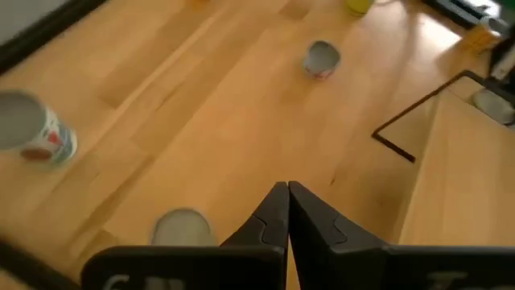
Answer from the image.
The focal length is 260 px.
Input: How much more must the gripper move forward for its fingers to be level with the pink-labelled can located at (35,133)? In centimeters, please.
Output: About 16.1 cm along the axis.
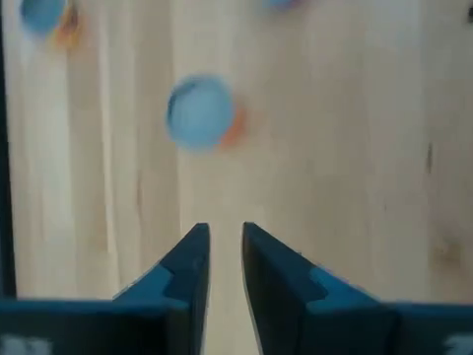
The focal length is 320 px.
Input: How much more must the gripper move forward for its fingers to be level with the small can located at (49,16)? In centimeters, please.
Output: About 30.7 cm along the axis.
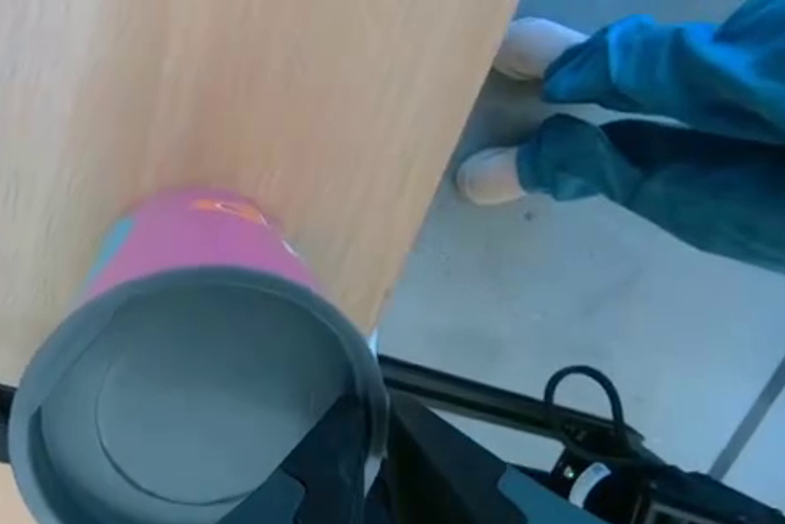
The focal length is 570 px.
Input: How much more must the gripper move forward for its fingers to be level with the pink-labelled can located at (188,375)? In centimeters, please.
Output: About 0.8 cm along the axis.
